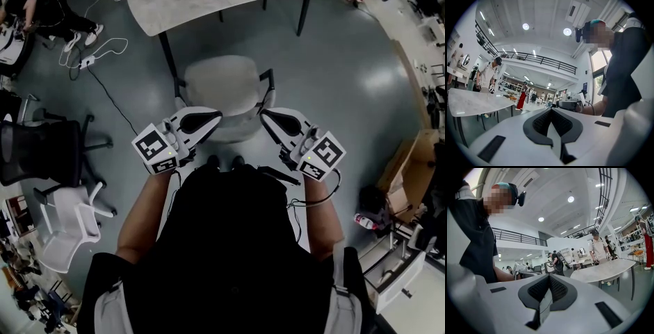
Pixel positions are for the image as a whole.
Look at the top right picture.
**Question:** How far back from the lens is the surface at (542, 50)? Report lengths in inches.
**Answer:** 150 inches, roughly.

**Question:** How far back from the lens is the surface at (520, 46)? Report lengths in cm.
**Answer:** Around 394 centimeters.

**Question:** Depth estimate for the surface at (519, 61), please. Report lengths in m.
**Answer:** Somewhere near 2.91 meters.

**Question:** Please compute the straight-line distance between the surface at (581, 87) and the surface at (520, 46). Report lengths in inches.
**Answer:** That's roughly 261 inches.

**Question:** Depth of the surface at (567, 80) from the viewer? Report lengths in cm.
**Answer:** I'd estimate 314 centimeters.

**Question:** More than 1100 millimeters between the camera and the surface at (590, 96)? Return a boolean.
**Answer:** True

